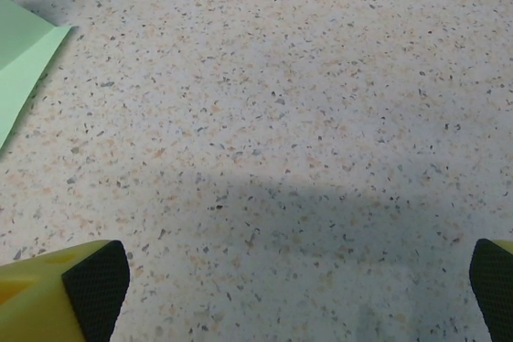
In the wrist view, the vertical jog that puts the tool tip in line with the plane at (23,53) is 1.6cm up.
The depth of the plane at (23,53) is 21.8cm.
Horizontally, the plane at (23,53) is offset from the gripper to the left.
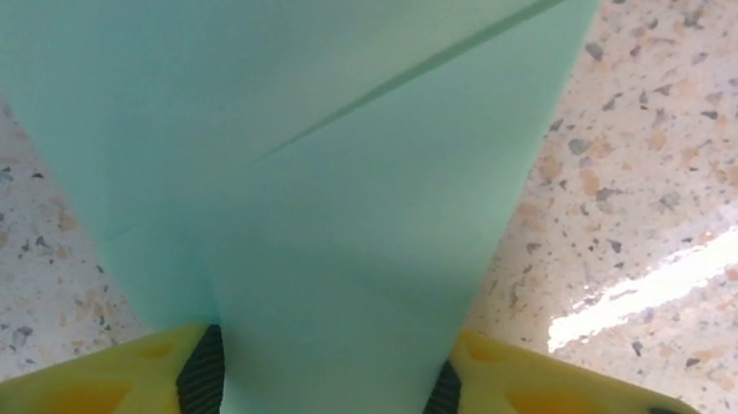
In the wrist view, the vertical jog that puts the tool tip in line with the paper plane at (285,40) is 5.0cm up.
The depth of the paper plane at (285,40) is 9.2cm.
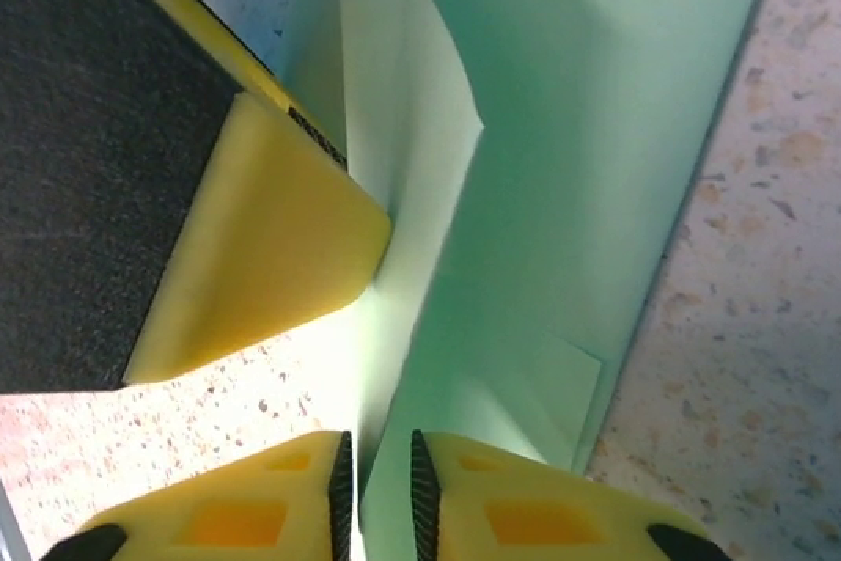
In the wrist view, the vertical jog that puts the tool tip in line with the paper plane at (576,85) is 5.1cm up.
The depth of the paper plane at (576,85) is 9.5cm.
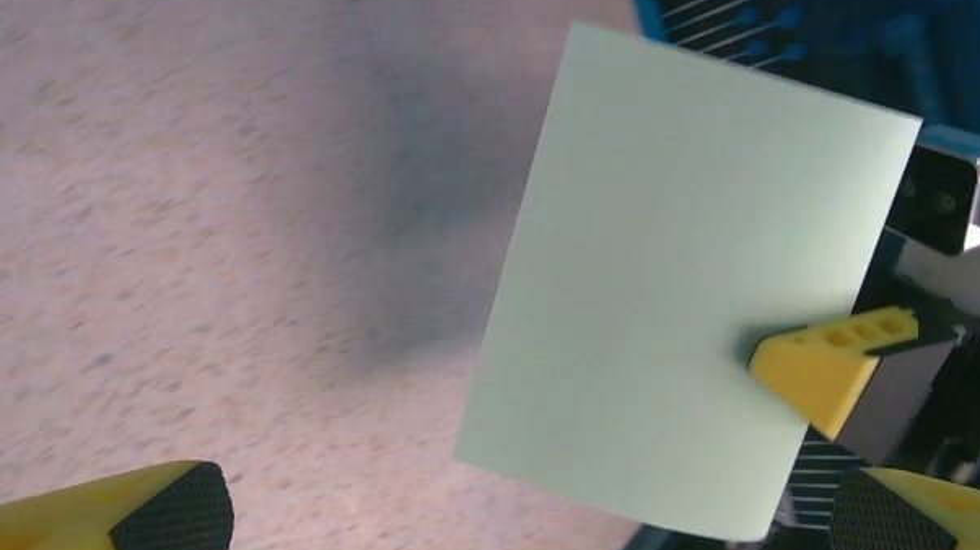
The depth of the sheet at (684,280) is 23.8cm.
